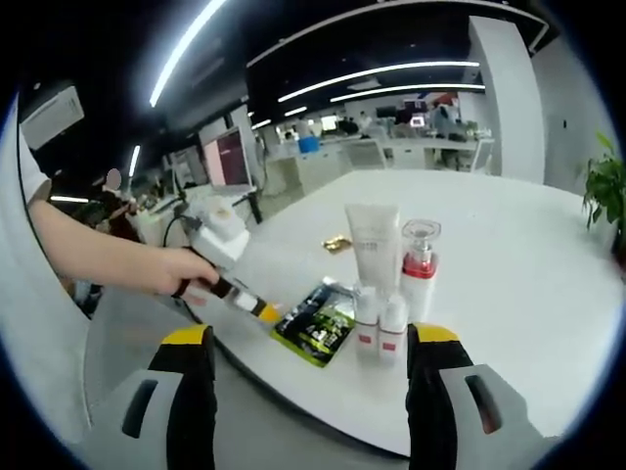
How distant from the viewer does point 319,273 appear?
42.9 cm

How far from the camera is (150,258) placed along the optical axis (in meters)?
0.189

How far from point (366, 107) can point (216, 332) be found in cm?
512.8

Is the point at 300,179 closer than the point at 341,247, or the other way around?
the point at 341,247

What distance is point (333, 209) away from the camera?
2.445 feet

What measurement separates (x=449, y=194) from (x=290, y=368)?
0.756 meters

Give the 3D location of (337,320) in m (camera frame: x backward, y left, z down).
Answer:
(-0.304, -0.044, 0.131)

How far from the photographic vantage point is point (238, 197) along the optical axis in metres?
0.700

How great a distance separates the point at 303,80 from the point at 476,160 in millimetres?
4134

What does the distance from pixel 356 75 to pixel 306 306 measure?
5044mm

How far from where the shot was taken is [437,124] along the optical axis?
325.9 cm

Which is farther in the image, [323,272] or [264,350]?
[323,272]

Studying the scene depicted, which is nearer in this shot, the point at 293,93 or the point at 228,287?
the point at 228,287

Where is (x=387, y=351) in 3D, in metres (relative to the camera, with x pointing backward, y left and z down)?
(-0.200, -0.090, 0.131)

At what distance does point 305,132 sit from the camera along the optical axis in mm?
3927

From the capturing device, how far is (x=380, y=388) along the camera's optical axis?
0.191 m

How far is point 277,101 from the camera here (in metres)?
4.382
